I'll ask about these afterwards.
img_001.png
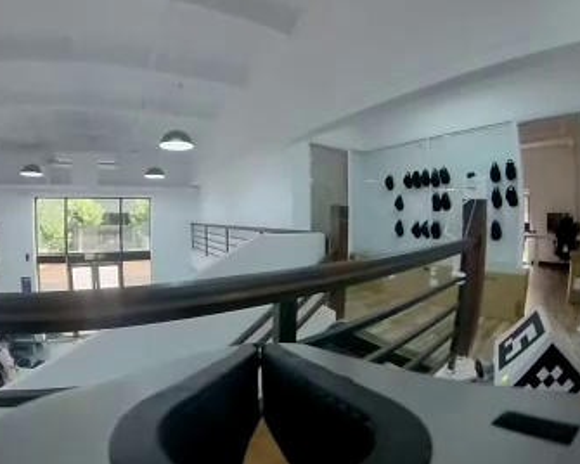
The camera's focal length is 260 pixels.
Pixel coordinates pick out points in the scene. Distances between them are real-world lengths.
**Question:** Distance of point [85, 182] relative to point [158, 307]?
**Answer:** 621 cm

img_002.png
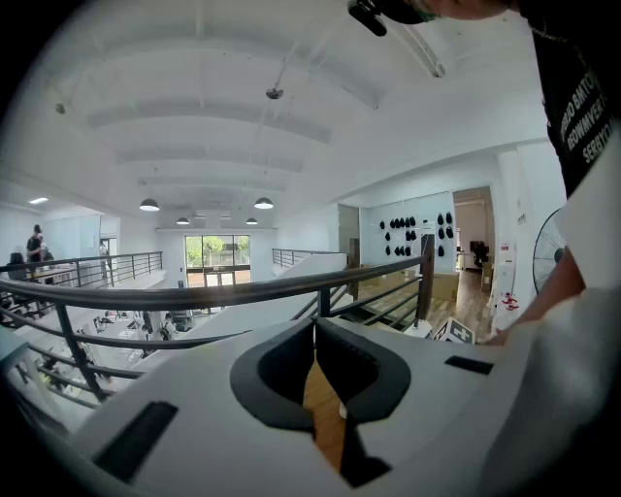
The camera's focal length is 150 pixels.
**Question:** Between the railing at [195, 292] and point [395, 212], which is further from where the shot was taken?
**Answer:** Point [395, 212]

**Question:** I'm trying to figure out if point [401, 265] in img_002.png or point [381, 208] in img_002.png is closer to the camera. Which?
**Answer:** Point [401, 265] in img_002.png

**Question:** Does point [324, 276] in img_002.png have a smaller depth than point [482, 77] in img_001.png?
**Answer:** Yes

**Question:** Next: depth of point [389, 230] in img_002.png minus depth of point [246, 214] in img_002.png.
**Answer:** -208 cm

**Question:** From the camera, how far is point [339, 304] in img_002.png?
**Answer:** 264 cm

